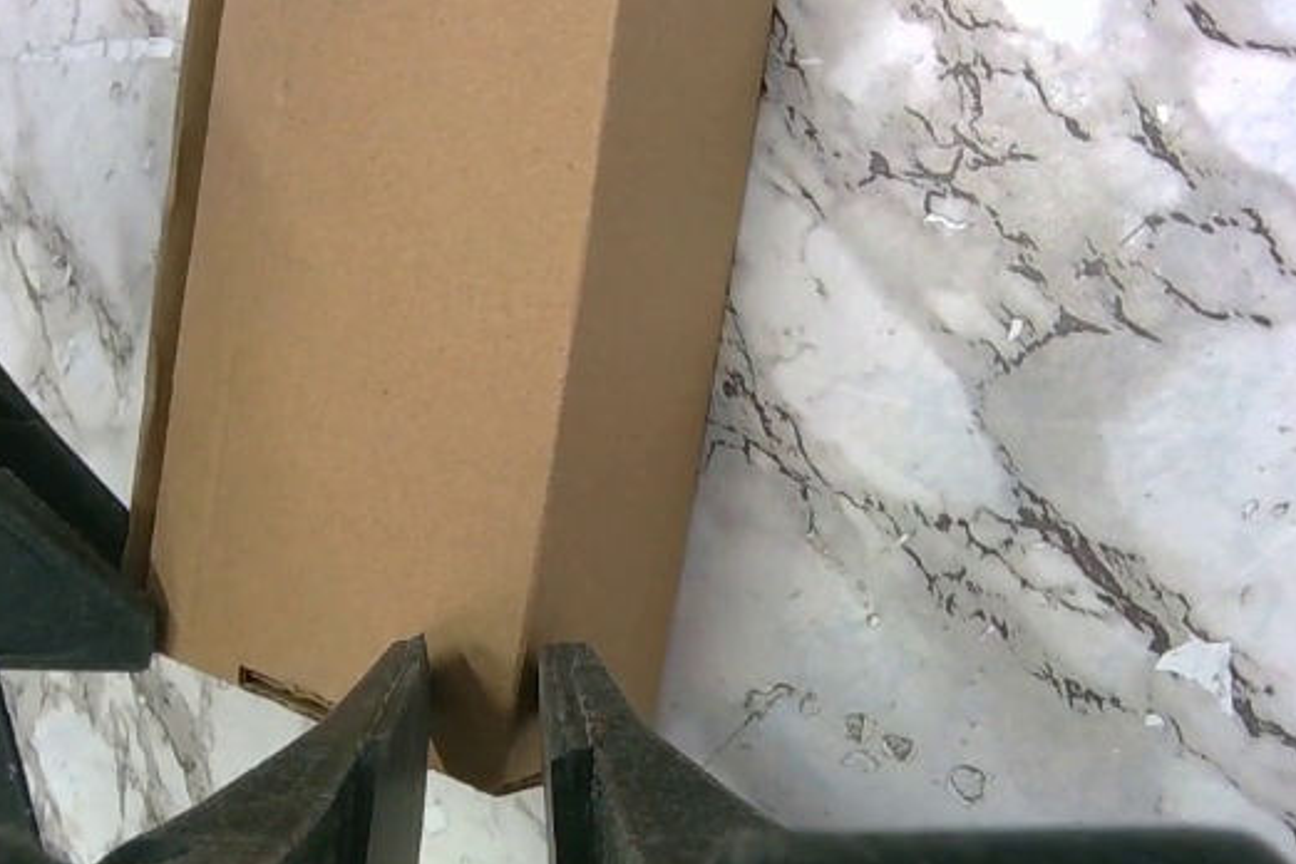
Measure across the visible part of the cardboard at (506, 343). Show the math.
Physical size ~ 10.7 cm
Edges: (159, 287), (711, 376)
Apparent size = sqrt((711 - 159)**2 + (376 - 287)**2) = 559 px
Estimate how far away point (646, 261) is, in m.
0.151
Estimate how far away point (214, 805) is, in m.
0.086
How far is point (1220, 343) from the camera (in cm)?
13.7
